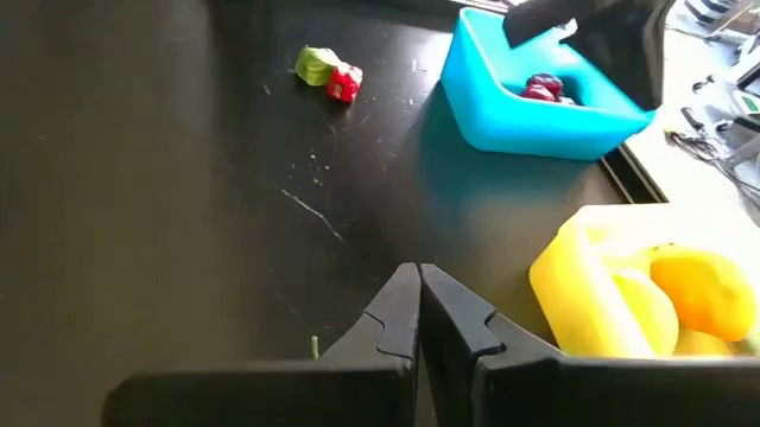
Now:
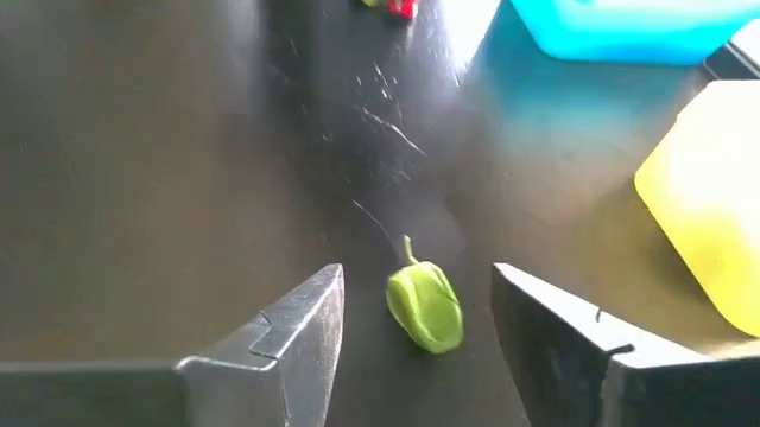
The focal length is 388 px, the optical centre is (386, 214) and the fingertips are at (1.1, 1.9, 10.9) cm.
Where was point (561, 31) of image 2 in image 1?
[481, 128]
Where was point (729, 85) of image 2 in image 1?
[599, 207]
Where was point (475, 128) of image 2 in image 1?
[396, 216]
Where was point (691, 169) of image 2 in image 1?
[567, 275]
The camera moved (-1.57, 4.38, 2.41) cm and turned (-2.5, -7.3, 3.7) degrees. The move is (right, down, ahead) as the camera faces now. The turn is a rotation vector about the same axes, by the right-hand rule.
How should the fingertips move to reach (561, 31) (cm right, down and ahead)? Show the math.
In image 1: (481, 128)
Lens distortion: small
Without the rotation = (481, 128) rotated by (2.5, 7.3, -3.7) degrees = (530, 98)
Parallax in y = 98 - 31 = 67 px
Pixels from centre = 98 - 214 = -116 px
Depth = (focal length × move down - pixels from centre × move ahead) / parallax = (388 × 4.38 - (-116) × 2.41) / 67 = (1699.44 - (-279.56)) / 67 = 1979 / 67 = 29.5 cm
Right of the camera ≈ 13.4 cm
Down from the camera ≈ -14.2 cm
Offset = (right, down, depth) - fingertips = (13.4, -14.2, 29.5) - (1.1, 1.9, 10.9) = (12.3, -16.1, 18.6) cm
Between the fingers? no
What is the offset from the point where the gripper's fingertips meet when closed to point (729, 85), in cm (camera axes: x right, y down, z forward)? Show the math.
In image 1: (599, 207)
Lens distortion: small
Without the rotation = (599, 207) rotated by (2.5, 7.3, -3.7) degrees = (668, 172)
Parallax in y = 172 - 85 = 87 px
Pixels from centre = 172 - 214 = -42 px
Depth = (focal length × move down - pixels from centre × move ahead) / parallax = (388 × 4.38 - (-42) × 2.41) / 87 = (1699.44 - (-101.22)) / 87 = 1800.66 / 87 = 20.7 cm
Right of the camera ≈ 18.5 cm
Down from the camera ≈ -7.0 cm
Offset = (right, down, depth) - fingertips = (18.5, -7.0, 20.7) - (1.1, 1.9, 10.9) = (17.4, -8.9, 9.8) cm
Between the fingers? no
